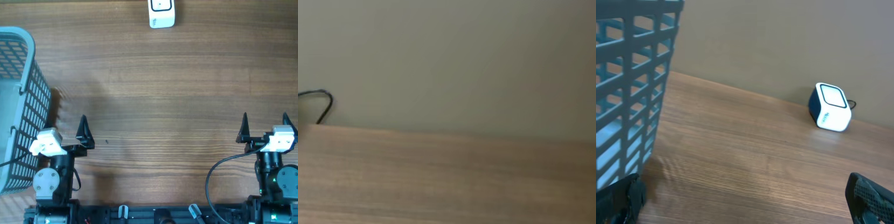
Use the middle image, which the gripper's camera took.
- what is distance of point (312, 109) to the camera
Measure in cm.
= 62.5
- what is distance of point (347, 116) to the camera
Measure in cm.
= 63.4
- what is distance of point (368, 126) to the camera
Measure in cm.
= 64.3
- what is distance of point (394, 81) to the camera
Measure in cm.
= 61.9
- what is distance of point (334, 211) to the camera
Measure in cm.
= 40.7
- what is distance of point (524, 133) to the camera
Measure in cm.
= 66.8
